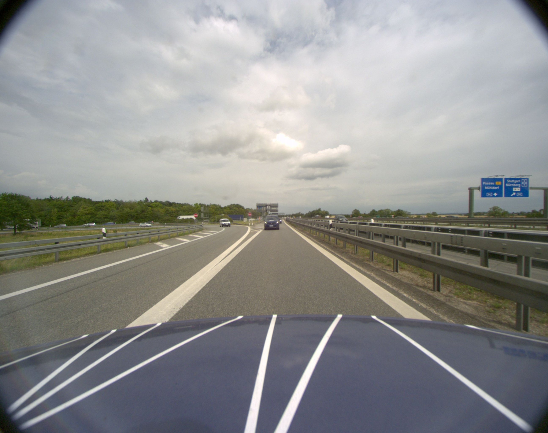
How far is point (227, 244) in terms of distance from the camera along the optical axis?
1233 centimetres

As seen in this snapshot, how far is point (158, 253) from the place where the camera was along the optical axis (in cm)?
977

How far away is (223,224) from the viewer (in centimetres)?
3993

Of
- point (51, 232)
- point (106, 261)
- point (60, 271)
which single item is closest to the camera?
point (60, 271)

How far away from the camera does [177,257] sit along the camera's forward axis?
8.70 m

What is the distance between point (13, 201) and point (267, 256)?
294 ft

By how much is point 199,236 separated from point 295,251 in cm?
1363

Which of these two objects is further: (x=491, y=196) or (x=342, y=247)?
(x=491, y=196)

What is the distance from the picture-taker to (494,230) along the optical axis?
642 inches

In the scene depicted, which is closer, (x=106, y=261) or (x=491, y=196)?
(x=106, y=261)

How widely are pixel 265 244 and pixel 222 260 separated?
4.11 metres

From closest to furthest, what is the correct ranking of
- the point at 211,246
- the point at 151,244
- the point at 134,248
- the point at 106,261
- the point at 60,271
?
the point at 60,271, the point at 106,261, the point at 211,246, the point at 134,248, the point at 151,244

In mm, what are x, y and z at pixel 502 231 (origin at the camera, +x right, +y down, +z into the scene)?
(18050, 1013, 15270)

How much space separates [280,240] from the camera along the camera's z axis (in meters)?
13.4

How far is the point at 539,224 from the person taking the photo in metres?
15.0

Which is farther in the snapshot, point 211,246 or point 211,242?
point 211,242

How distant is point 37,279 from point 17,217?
87.9 metres

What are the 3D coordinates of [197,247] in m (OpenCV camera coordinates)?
(-4.58, 1.72, 11.35)

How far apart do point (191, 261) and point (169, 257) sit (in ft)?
6.05

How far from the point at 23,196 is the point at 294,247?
303 ft

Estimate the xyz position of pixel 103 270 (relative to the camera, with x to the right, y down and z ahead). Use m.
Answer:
(-5.94, 1.81, 6.67)

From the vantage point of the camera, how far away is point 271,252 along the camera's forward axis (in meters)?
9.12

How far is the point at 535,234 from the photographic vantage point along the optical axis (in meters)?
12.9
